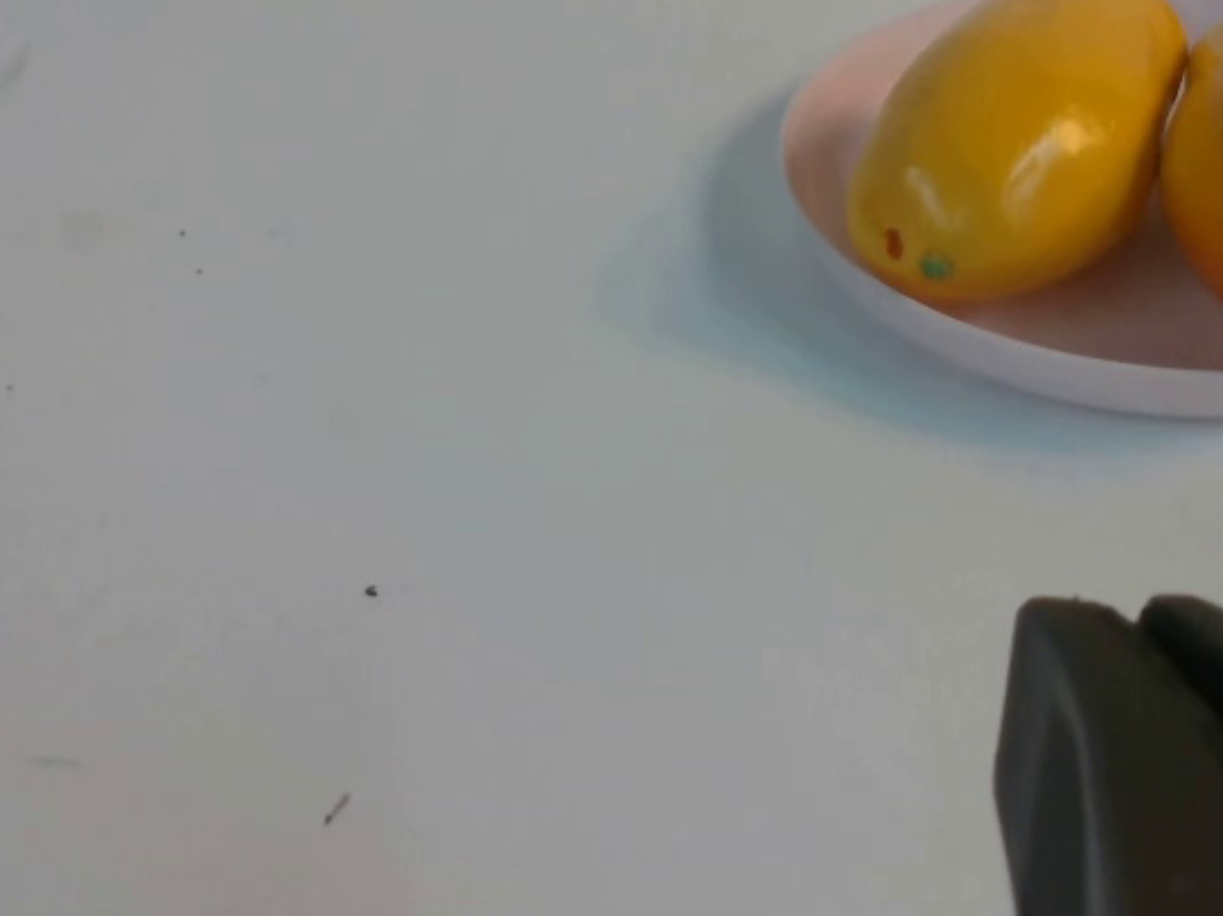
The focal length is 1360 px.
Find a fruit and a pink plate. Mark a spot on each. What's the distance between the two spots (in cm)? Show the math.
Fruit: pixel (1009, 159), depth ≈ 29.7 cm
Pink plate: pixel (1129, 337), depth ≈ 31.9 cm
Offset in the image plane ≈ 5.1 cm
Depth offset = 31.9 - 29.7 = 2.2 cm
Straight-line distance = √(offset in the image plane² + depth offset²) = √(5.1² + 2.2²) = 5.6 cm
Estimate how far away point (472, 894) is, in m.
0.239
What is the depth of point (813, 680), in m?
0.264
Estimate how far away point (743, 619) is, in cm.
27.6
